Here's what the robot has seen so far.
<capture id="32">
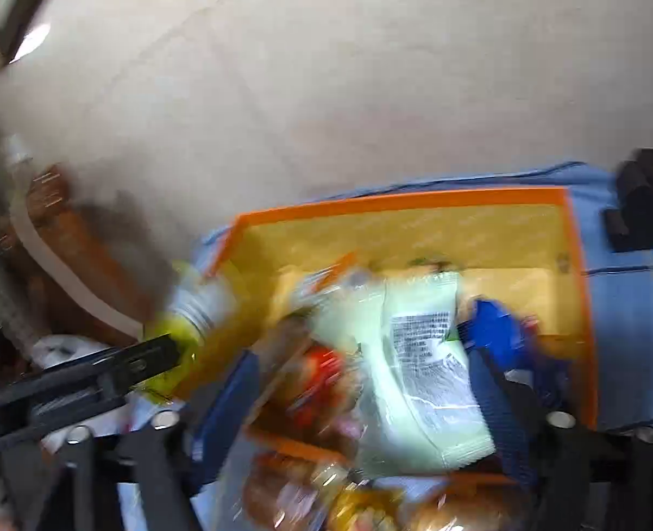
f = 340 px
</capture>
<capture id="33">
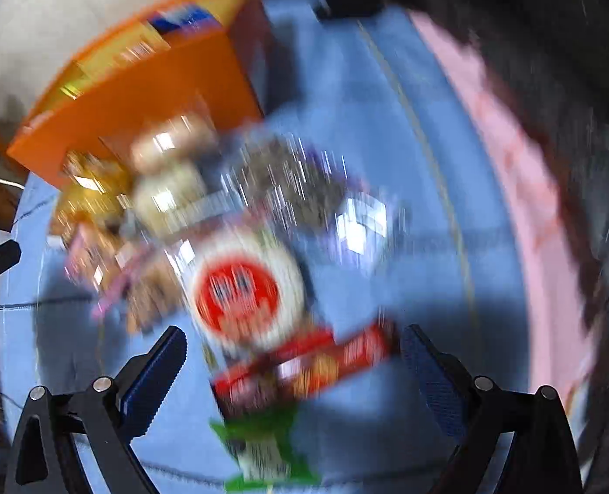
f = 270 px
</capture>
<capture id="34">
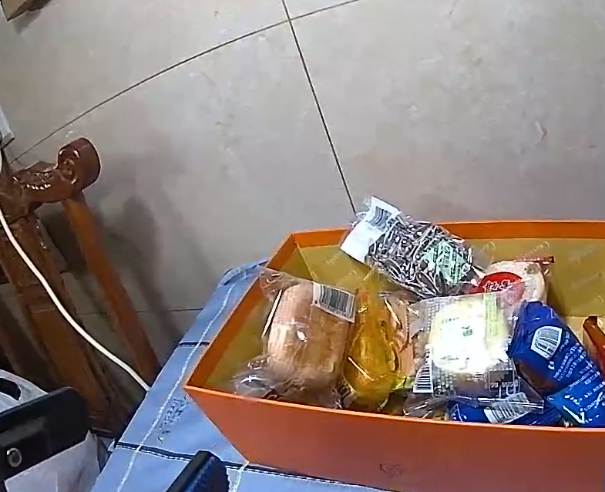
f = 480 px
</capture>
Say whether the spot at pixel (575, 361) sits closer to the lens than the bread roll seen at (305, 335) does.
yes
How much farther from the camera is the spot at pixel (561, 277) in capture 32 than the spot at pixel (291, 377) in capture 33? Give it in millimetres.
85 millimetres
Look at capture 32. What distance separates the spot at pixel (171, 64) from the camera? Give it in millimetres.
316 millimetres
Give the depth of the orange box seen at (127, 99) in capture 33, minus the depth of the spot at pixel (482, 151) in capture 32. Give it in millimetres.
-164 millimetres
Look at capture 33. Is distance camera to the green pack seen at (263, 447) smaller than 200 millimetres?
yes
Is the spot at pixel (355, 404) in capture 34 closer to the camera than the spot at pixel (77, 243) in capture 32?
yes
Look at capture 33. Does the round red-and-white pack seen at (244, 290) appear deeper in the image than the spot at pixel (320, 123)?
no
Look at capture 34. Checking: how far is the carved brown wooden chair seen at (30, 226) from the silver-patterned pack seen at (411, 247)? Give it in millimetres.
607 millimetres
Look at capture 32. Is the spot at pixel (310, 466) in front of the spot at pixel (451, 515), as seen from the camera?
no
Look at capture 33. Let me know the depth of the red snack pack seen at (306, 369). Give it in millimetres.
156 millimetres
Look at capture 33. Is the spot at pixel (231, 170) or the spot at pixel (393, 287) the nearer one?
the spot at pixel (393, 287)
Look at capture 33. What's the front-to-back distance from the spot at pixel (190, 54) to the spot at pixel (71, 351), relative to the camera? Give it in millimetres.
45 millimetres
